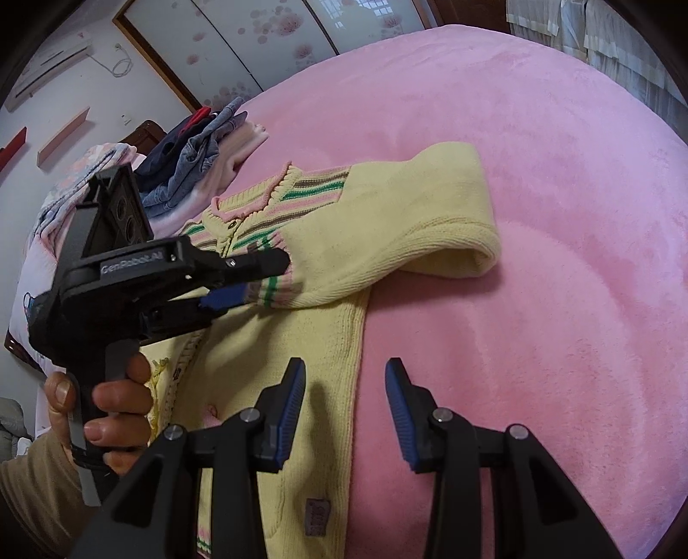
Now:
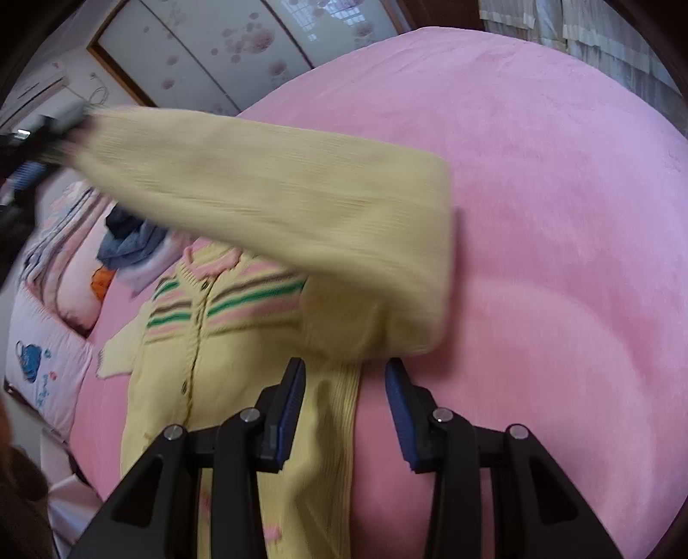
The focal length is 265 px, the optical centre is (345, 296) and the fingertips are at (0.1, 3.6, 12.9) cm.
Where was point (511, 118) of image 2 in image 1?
[512, 107]
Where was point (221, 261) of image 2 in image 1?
[249, 206]
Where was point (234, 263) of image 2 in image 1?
[262, 207]
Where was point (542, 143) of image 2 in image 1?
[537, 127]
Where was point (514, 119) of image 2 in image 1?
[515, 108]
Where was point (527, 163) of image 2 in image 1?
[520, 140]
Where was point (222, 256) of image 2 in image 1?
[250, 202]
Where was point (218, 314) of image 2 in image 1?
[244, 246]
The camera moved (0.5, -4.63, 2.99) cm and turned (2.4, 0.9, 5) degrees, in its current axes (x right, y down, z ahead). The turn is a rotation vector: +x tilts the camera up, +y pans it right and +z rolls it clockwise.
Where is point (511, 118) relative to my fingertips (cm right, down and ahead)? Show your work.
In image 1: (512, 107)
Lens distortion: too large to triangulate
Estimated depth ≈ 17.6 cm
Right of the camera ≈ 16.2 cm
Down from the camera ≈ -17.4 cm
From the fingertips = (right, down, depth) − fingertips = (16.2, -17.4, 17.6) − (0.1, 3.6, 12.9) = (16.1, -21.0, 4.7) cm
Between the fingers? no
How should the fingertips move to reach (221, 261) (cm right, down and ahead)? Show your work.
In image 1: (249, 206)
Lens distortion: too large to triangulate
Estimated depth ≈ 24.5 cm
Right of the camera ≈ -12.6 cm
Down from the camera ≈ -3.6 cm
From the fingertips = (right, down, depth) − fingertips = (-12.6, -3.6, 24.5) − (0.1, 3.6, 12.9) = (-12.7, -7.2, 11.6) cm
Between the fingers? no
